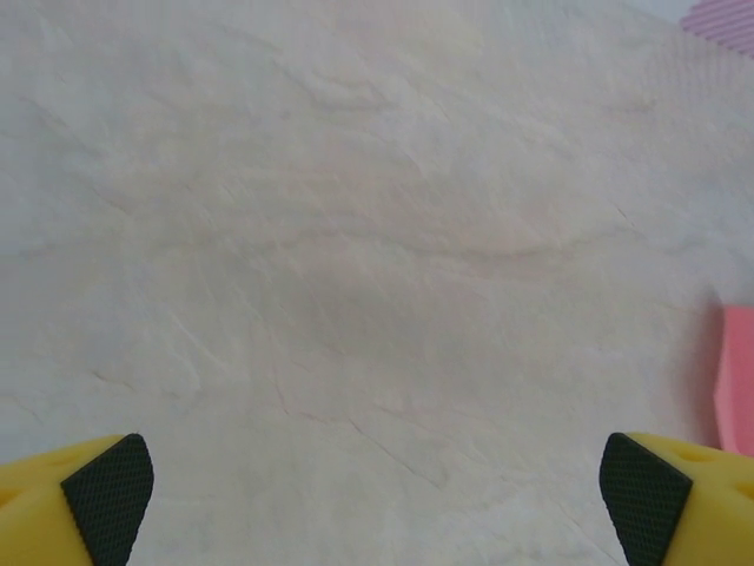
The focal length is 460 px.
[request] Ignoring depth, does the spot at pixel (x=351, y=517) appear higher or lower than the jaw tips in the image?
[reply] Lower.
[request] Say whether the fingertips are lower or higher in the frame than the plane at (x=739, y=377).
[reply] Lower.
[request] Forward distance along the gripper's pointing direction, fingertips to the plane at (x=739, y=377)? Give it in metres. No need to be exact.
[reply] 0.18 m.
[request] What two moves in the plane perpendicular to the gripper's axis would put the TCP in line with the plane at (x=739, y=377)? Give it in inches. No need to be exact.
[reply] Right by 10 in and down by 5 in.
